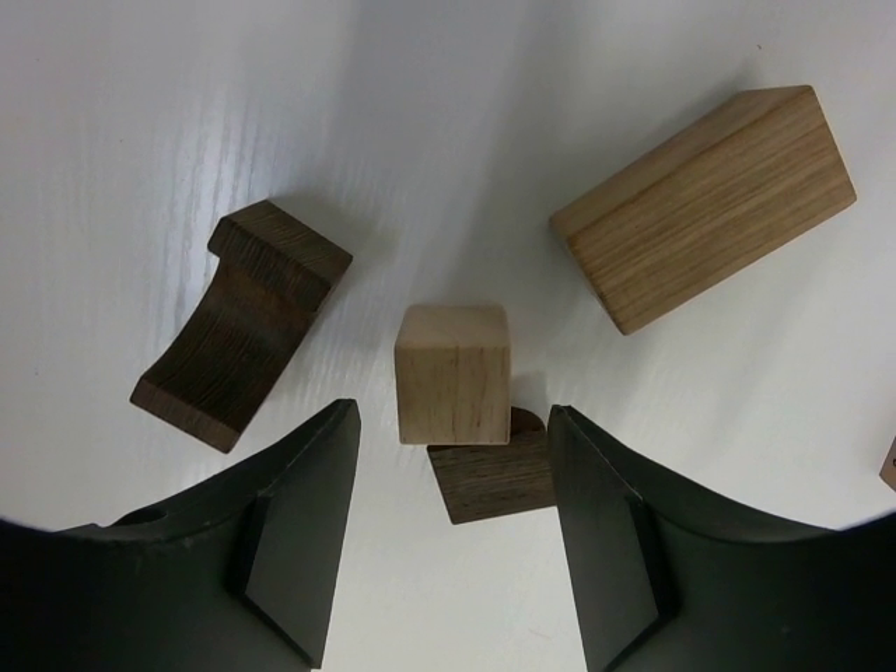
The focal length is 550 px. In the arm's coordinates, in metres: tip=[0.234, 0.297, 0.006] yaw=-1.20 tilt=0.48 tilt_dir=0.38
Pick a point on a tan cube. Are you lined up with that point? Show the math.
Tan cube: pixel (452, 350)
Where the gripper would land: (447, 422)
Error right in the image ≈ 0.003 m
Error up in the image ≈ 0.024 m
Image right, in the arm's axes = (cos(yaw), sin(yaw)) = (cos(-1.20), sin(-1.20)) = (0.362, -0.932)
Image up, in the arm's axes = (-sin(yaw), cos(yaw)) = (0.932, 0.362)
Move = error right * image right + error up * image up = 0.003 * (0.362, -0.932) + 0.024 * (0.932, 0.362) = (0.023, 0.006) m
Target = tip + move = (0.234, 0.297) + (0.023, 0.006) = (0.257, 0.303) m
Length of the move = sqrt(0.023^2 + 0.006^2) = 0.024 m
Lined up (within 0.02 m)? 0.024 >= 0.02, so no
